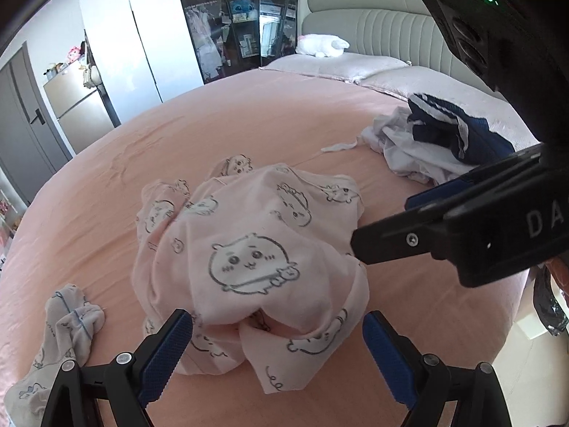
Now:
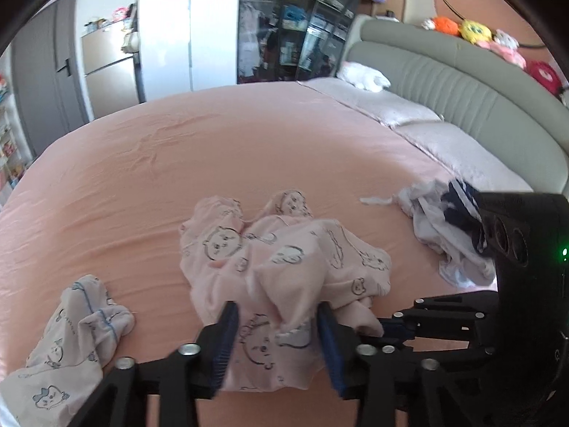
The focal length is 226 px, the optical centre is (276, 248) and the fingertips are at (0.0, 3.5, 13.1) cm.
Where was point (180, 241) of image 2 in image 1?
[137, 231]
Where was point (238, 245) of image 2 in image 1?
[171, 213]
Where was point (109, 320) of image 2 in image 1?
[81, 318]
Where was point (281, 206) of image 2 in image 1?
[226, 172]
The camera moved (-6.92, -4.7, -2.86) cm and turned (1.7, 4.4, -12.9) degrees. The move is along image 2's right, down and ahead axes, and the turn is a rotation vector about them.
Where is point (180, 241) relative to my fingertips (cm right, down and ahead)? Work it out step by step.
In image 1: (137, 231)
Lens distortion: too large to triangulate
Depth ≈ 27.1 cm
Right of the camera ≈ -12.4 cm
Down from the camera ≈ -0.8 cm
From the fingertips = (right, down, depth) - fingertips = (-12.4, -0.8, 27.1) - (0.0, 3.5, 13.1) = (-12.4, -4.3, 14.0) cm
Between the fingers? no
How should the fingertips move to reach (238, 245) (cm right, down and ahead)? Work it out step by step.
In image 1: (171, 213)
Lens distortion: too large to triangulate
Depth ≈ 21.9 cm
Right of the camera = (x - centre x) * depth / focal length = (238 - 276) * 21.9 / 226 = -3.7 cm
Down from the camera = (y - centre y) * depth / focal length = (245 - 248) * 21.9 / 226 = -0.3 cm
From the fingertips = (right, down, depth) - fingertips = (-3.7, -0.3, 21.9) - (0.0, 3.5, 13.1) = (-3.7, -3.8, 8.8) cm
Between the fingers? no
